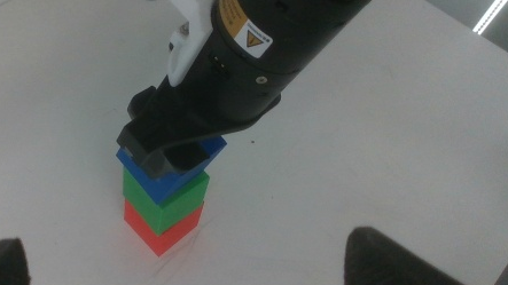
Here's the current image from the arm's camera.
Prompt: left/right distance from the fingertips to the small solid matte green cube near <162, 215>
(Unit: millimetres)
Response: left: 12 mm

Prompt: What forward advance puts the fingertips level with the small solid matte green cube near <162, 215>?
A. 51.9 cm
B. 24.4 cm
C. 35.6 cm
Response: B.

